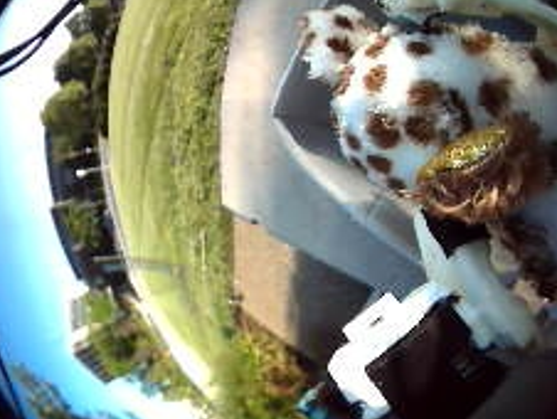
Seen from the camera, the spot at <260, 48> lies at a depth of 12.2 inches.
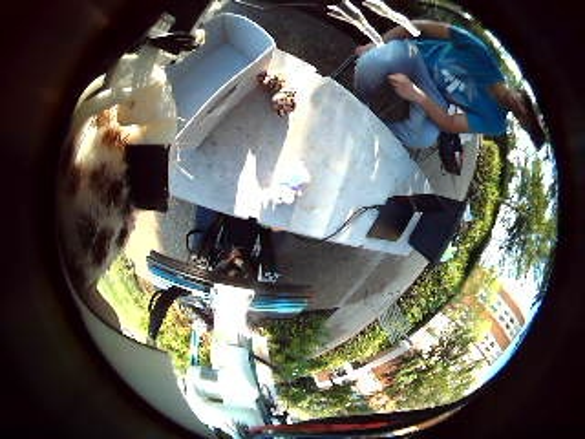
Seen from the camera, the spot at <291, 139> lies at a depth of 16.7 inches.
